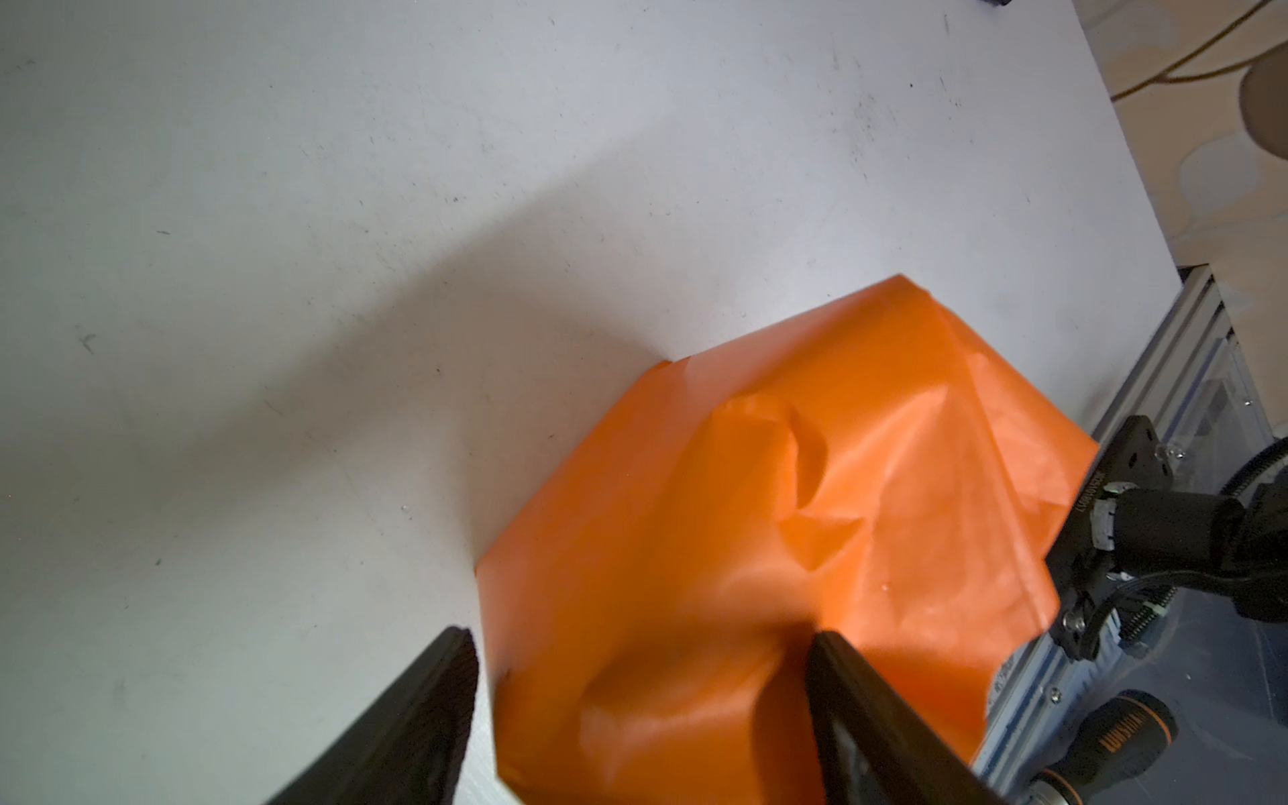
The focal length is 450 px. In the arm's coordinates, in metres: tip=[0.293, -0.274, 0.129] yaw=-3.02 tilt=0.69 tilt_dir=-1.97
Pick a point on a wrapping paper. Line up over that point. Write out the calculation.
Wrapping paper: at (836, 488)
Spot straight below the gripper: (642, 655)
Offset right in the image ~ 0.035 m
Offset up in the image ~ 0.033 m
Image right, in the arm's axes = (cos(yaw), sin(yaw)) = (cos(-3.02), sin(-3.02)) = (-0.993, -0.121)
Image up, in the arm's axes = (-sin(yaw), cos(yaw)) = (0.121, -0.993)
Move = offset right * image right + offset up * image up = 0.035 * (-0.993, -0.121) + 0.033 * (0.121, -0.993) = (-0.031, -0.037) m
New position = tip + move = (0.293, -0.274) + (-0.031, -0.037) = (0.262, -0.311) m
Length of the move = sqrt((-0.031)**2 + (-0.037)**2) = 0.048 m
Lined up already (within 0.02 m)? 0.048 >= 0.02, so no
